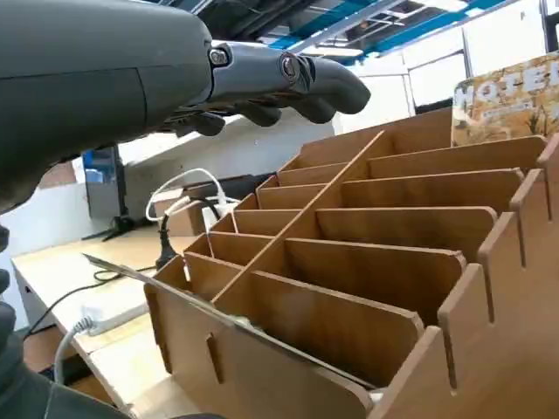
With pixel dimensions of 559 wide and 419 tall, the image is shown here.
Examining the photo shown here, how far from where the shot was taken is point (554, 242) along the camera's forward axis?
139mm

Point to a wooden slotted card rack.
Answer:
(415, 263)

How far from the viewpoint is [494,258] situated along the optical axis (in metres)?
0.115

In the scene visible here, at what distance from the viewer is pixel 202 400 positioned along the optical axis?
21.2cm

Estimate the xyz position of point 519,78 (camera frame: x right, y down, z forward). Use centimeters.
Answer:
(11.1, -6.1, 17.6)

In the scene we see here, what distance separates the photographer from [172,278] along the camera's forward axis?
266mm

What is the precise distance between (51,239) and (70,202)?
0.154m

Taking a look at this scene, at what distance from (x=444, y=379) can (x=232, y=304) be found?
10.1 cm

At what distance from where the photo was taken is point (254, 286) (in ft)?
0.596

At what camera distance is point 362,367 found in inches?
5.11

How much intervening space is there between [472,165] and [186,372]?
196mm

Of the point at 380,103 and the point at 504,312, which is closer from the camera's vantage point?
the point at 504,312

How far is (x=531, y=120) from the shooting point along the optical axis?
0.170 m

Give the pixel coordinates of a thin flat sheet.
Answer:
[223, 315]

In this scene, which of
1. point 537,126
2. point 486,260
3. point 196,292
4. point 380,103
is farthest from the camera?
point 380,103

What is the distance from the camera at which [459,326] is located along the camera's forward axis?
104 mm

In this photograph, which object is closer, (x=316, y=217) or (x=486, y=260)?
(x=486, y=260)

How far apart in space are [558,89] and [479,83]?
3.7cm

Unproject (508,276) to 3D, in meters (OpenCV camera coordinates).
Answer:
(0.073, 0.021, 0.120)
